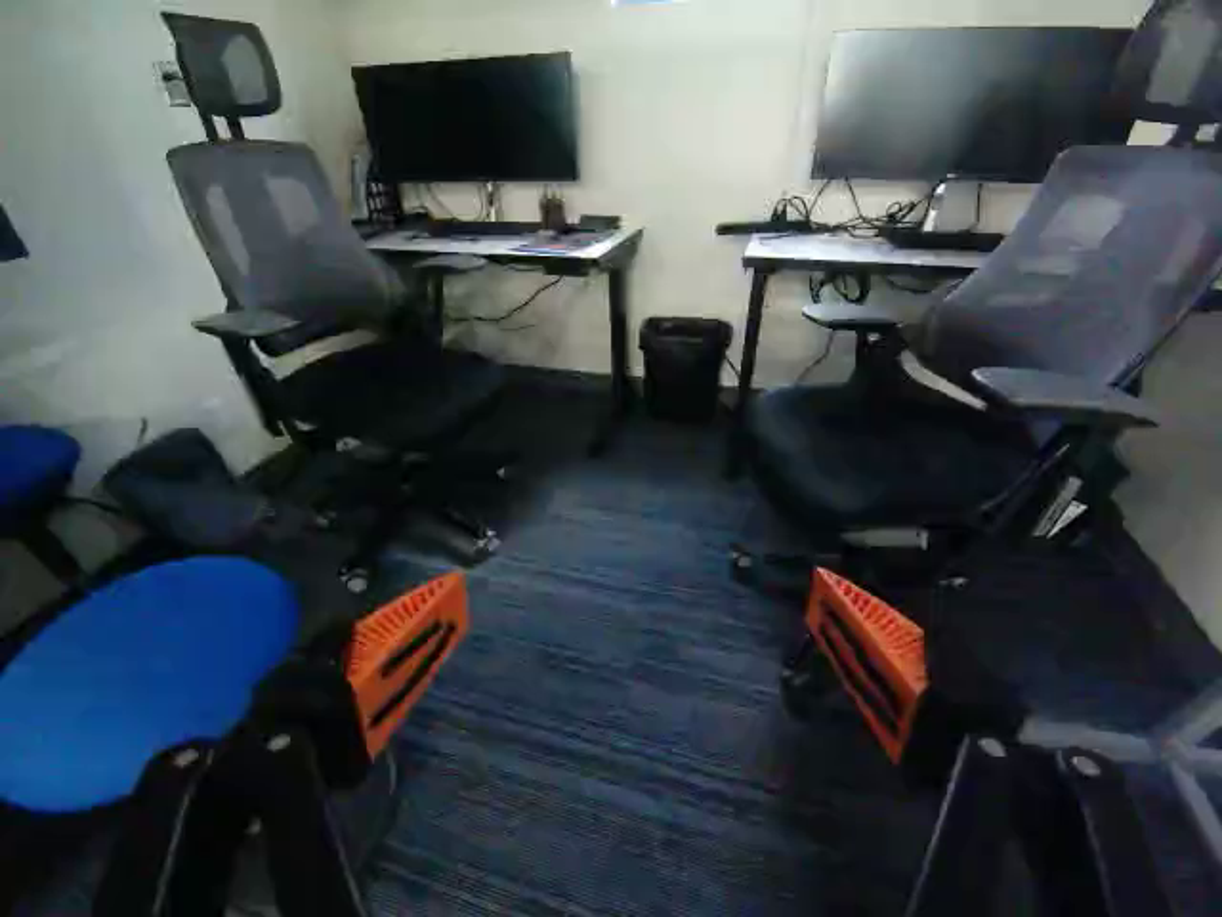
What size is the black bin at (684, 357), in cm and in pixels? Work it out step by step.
Actual span ≈ 42.0 cm
Edge pixels: (681, 420), (687, 319)
Span in pixels = √((687 − 681)² + (420 − 319)²) = 101 px
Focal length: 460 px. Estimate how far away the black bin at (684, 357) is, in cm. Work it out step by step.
Distance from the camera = focal length × actual span / span in pixels = 460 × 42.0 / 101 = 191.3 cm
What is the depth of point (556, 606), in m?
1.23
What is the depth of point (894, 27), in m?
1.29
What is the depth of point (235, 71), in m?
0.91
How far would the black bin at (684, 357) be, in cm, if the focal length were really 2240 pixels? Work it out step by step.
Distance from the camera = focal length × actual span / span in pixels = 2240 × 42.0 / 101 = 931.5 cm
